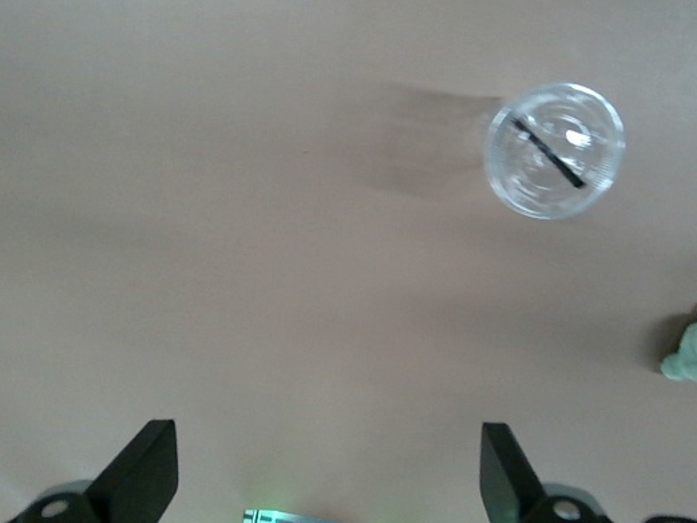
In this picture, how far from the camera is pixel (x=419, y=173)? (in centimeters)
about 51.6 cm
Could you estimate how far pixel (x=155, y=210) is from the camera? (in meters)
about 0.541 m
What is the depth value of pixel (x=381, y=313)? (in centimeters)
about 57.4 cm
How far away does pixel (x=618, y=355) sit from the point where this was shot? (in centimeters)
about 58.3 cm
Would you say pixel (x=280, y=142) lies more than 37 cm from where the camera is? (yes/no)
yes
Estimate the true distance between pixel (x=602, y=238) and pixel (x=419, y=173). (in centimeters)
about 20.8 cm
